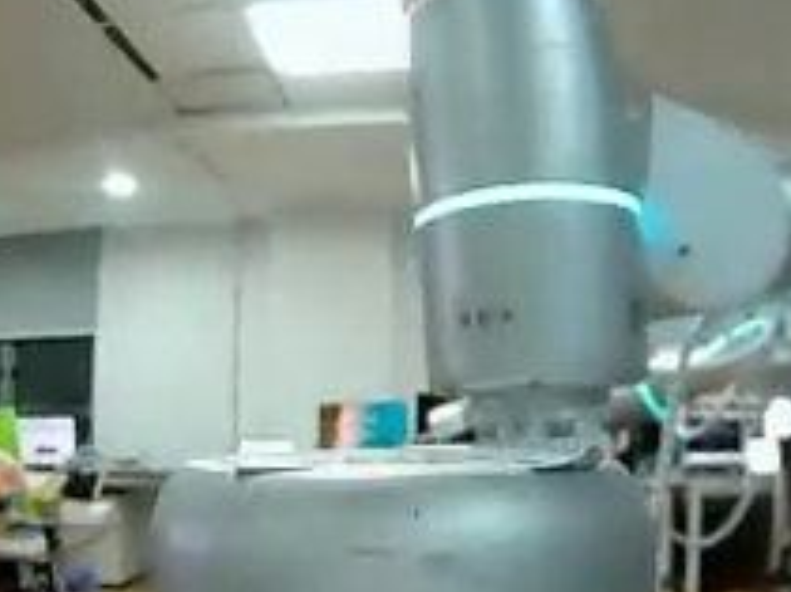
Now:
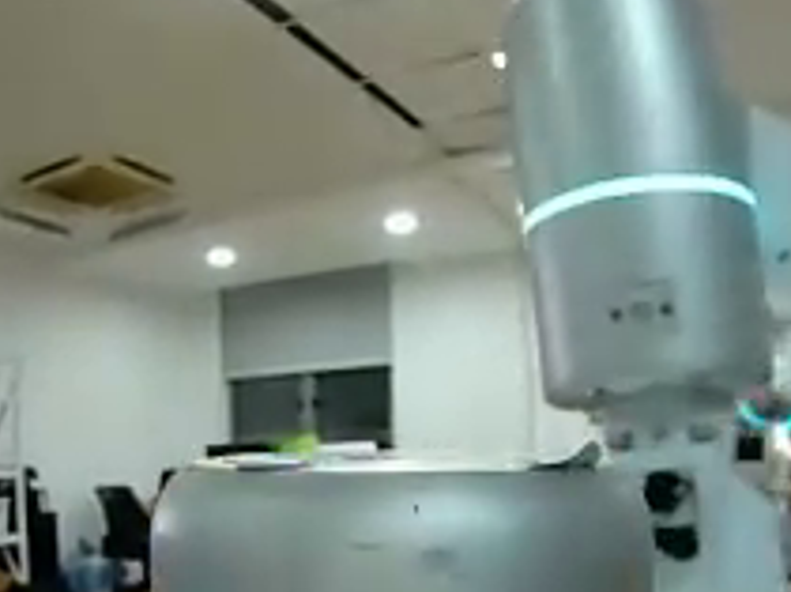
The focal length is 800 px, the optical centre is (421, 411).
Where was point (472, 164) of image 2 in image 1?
[201, 125]
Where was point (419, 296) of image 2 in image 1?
[129, 263]
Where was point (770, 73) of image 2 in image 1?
hidden
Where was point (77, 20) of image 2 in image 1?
out of view
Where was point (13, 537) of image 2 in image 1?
out of view
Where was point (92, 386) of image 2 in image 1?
out of view
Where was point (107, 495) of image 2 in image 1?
out of view
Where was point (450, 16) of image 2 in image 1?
out of view
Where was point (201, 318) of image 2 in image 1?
out of view
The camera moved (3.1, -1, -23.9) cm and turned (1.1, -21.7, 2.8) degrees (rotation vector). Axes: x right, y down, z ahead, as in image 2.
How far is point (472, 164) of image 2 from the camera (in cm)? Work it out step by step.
In image 1: (201, 125)
Lens distortion: too large to triangulate
Estimated depth ≈ 411.5 cm
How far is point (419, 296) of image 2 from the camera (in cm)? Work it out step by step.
In image 1: (129, 263)
Lens distortion: too large to triangulate
Estimated depth ≈ 543.3 cm
